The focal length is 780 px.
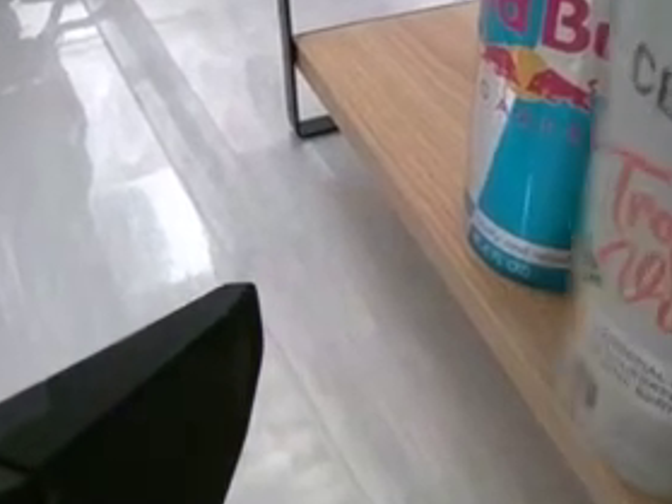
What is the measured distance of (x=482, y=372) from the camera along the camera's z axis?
23.9 cm

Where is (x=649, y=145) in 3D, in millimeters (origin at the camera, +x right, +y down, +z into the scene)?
(46, -16, 109)

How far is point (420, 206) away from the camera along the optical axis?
0.230m

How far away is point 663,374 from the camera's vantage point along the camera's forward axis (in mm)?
132

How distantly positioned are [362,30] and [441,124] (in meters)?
0.071

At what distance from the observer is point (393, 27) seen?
307 mm

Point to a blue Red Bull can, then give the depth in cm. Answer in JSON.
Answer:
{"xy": [526, 54], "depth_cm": 15.8}

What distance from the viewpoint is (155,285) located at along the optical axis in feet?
0.904

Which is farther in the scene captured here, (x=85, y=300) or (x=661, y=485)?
(x=85, y=300)

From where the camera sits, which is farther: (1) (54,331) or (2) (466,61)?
(2) (466,61)

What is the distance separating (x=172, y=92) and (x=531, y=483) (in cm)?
24.0

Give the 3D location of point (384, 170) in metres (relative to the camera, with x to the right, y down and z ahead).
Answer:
(0.016, -0.026, 0.246)

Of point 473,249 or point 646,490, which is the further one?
point 473,249

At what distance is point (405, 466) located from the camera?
0.719ft

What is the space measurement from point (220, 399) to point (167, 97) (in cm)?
28.7

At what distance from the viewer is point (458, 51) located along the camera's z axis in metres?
0.291

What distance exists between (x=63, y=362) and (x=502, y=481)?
0.451 feet

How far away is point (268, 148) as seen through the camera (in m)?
0.329
